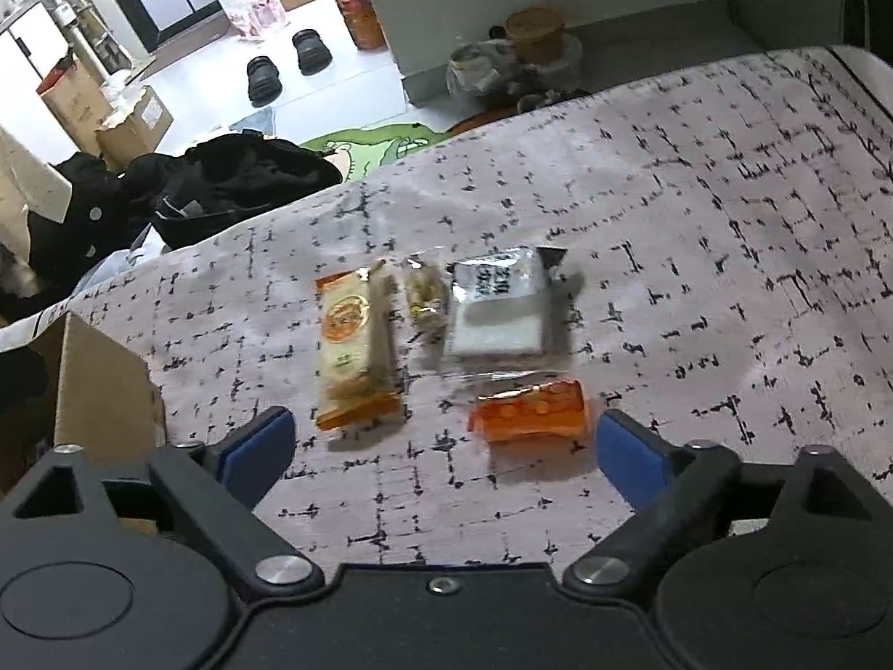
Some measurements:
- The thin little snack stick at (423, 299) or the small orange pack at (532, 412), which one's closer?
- the small orange pack
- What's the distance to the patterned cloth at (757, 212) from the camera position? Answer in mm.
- 269 mm
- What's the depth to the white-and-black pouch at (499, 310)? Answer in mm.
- 276 mm
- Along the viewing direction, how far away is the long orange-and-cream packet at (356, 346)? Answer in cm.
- 29 cm
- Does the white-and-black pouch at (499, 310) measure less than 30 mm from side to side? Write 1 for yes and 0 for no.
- 0
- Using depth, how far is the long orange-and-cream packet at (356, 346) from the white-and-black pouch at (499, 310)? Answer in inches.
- 3 in
